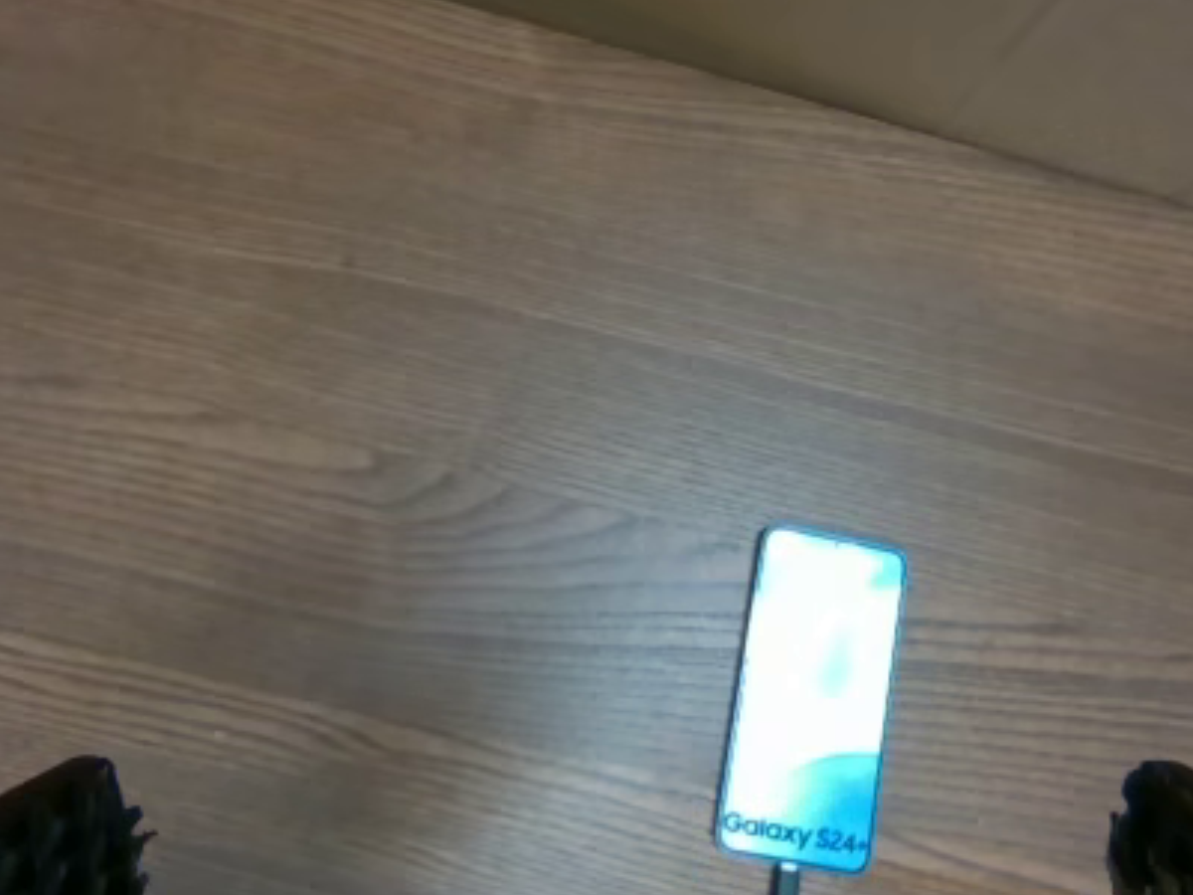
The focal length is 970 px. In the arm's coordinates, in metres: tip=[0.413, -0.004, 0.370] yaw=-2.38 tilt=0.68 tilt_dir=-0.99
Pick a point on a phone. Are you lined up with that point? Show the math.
Phone: pixel (830, 577)
Where the gripper would land, going straight down: (478, 708)
Offset right in the picture ≈ 0.172 m
Offset up in the picture ≈ 0.066 m
Picture right, in the arm's axes = (cos(yaw), sin(yaw)) = (cos(-2.38), sin(-2.38)) = (-0.724, -0.690)
Picture up, in the arm's axes = (-sin(yaw), cos(yaw)) = (0.690, -0.724)
Move = offset right × picture right + offset up × picture up = 0.172 × (-0.724, -0.690) + 0.066 × (0.690, -0.724) = (-0.079, -0.166) m
New position = tip + move = (0.413, -0.004) + (-0.079, -0.166) = (0.334, -0.170) m
Distance to move = √((-0.079)² + (-0.166)²) = 0.184 m
Lined up (within 0.02 m)? 0.184 ≥ 0.02, so no
